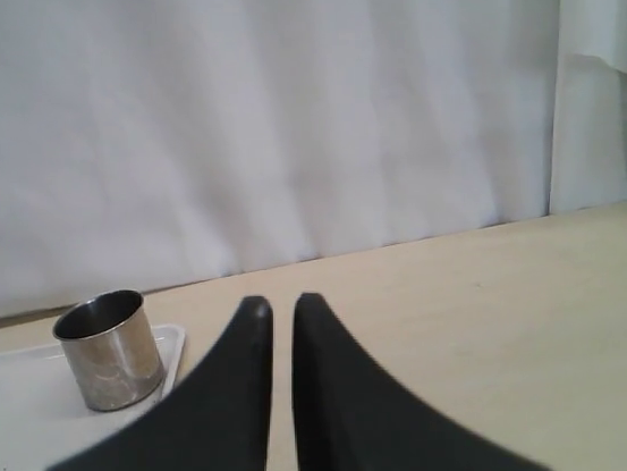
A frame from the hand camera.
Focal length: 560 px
Along its longest axis, the shiny round steel mug measures 0.109 m.
The 3D distance between the shiny round steel mug at 103,335 and the tray at 33,420 comes to 0.116 m.
The shiny round steel mug appears at a camera distance of 0.489 m.
